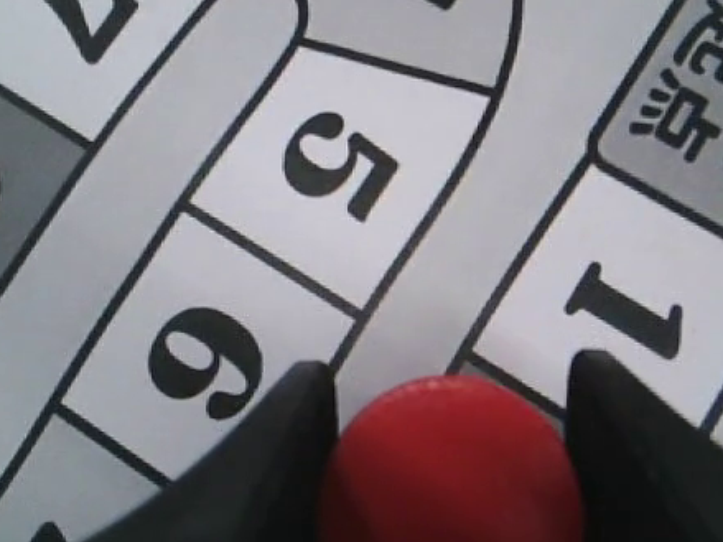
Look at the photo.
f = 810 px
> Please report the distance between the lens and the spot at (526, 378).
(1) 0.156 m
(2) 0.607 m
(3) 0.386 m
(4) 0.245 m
1
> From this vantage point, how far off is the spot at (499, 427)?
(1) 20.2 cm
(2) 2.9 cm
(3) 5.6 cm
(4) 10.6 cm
4
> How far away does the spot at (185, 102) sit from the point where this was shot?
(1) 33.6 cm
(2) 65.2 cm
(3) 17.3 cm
3
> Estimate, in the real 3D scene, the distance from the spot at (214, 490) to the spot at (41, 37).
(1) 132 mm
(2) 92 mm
1
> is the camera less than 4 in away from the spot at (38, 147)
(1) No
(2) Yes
1
